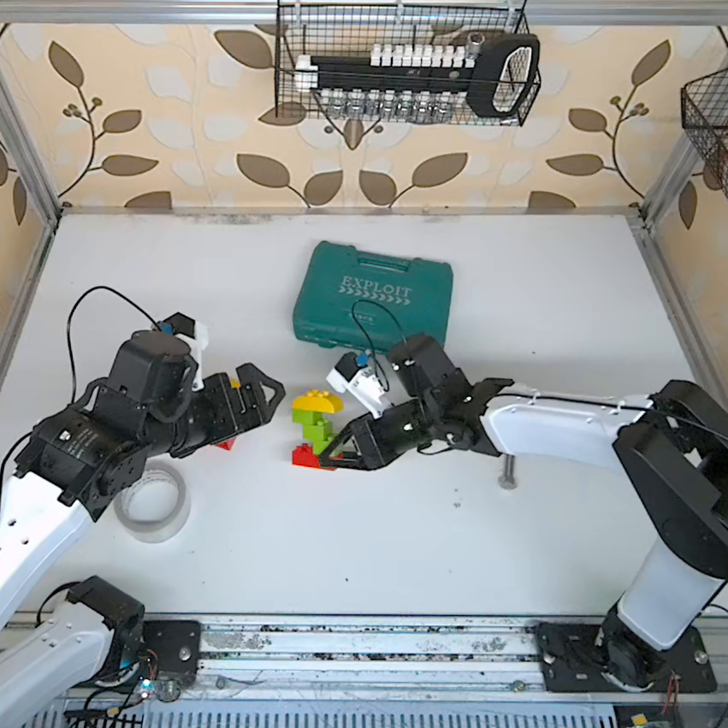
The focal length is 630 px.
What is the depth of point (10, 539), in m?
0.463
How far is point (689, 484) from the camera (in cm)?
47.5
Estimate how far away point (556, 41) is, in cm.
97.6
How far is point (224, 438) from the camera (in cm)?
64.7
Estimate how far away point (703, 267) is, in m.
1.156
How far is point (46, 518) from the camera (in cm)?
47.1
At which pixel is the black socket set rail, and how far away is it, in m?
(495, 73), 0.846 m
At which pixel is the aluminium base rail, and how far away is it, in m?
(251, 660), 0.766 m
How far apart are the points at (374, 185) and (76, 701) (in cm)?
91.7
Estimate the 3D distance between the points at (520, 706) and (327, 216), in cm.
82.6
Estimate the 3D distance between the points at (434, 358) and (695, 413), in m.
0.284
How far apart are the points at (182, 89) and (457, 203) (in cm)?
56.8
